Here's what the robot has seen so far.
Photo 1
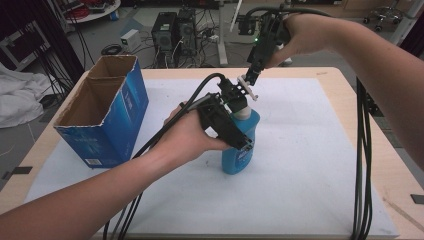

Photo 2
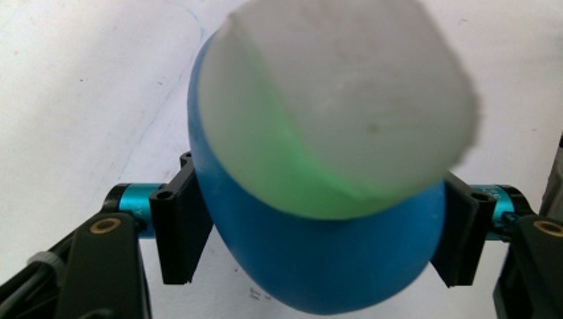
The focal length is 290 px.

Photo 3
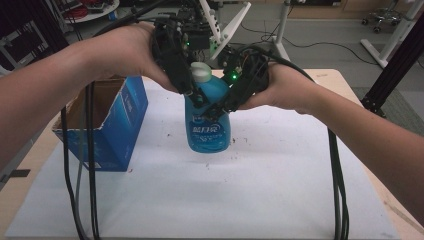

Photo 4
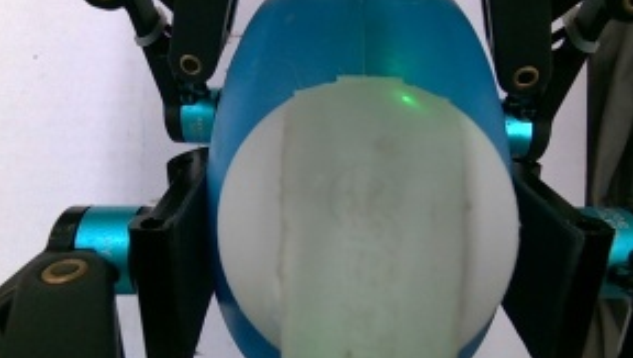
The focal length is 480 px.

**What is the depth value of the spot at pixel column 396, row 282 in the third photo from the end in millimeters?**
81

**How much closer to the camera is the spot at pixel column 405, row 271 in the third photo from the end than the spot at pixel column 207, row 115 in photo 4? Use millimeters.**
39

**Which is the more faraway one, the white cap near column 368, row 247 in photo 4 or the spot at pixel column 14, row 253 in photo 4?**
spot at pixel column 14, row 253 in photo 4

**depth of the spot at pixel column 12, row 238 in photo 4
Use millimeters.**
318

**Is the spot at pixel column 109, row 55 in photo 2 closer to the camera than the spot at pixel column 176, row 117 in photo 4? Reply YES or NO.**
NO

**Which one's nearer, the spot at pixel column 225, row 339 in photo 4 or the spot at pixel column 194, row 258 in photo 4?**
spot at pixel column 194, row 258 in photo 4

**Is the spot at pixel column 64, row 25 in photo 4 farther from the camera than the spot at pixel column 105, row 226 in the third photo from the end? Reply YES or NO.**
YES

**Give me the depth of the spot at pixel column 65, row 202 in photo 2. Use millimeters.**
225

